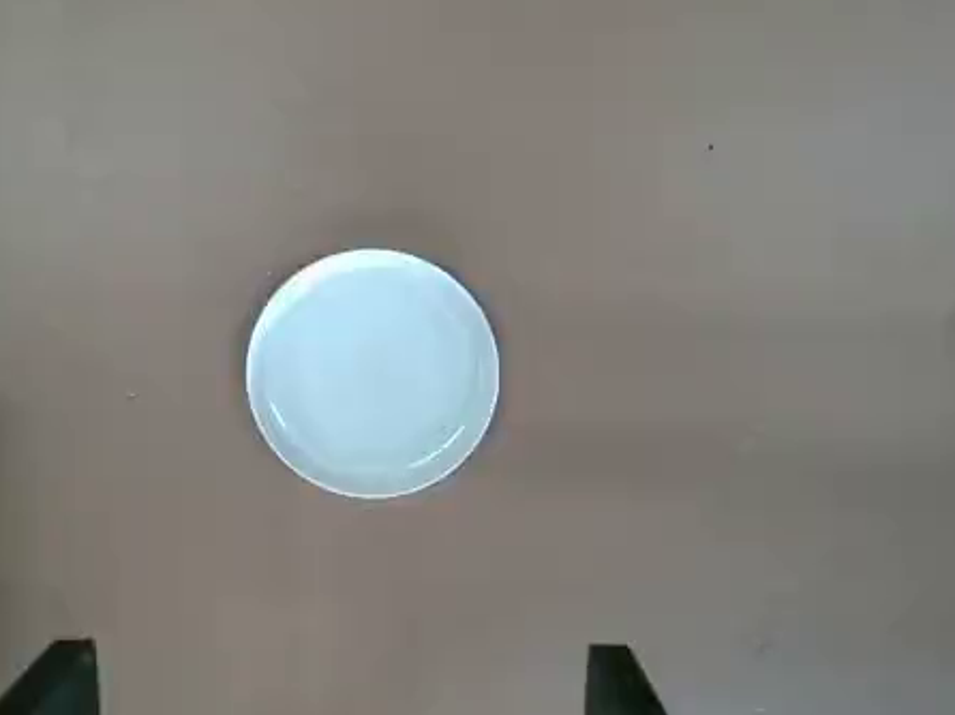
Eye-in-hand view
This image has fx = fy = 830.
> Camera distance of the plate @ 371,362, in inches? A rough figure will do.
roughly 24 in
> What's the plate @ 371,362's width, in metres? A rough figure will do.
roughly 0.18 m
